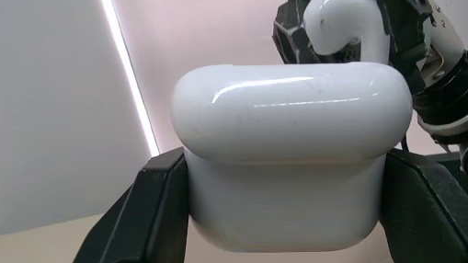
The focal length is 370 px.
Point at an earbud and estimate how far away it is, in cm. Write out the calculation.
Pixel: (344, 14)
Opposite edges: (303, 14), (382, 24)
Apparent span = √((382 - 303)² + (24 - 14)²) = 80 px
Physical span ≈ 2.8 cm
Distance = focal length × physical span / apparent span = 370 × 2.8 / 80 = 12.9 cm
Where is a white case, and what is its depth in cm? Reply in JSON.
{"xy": [290, 162], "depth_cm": 7.9}
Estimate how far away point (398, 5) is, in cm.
11.6
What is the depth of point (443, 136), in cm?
29.9
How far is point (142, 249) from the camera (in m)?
0.062
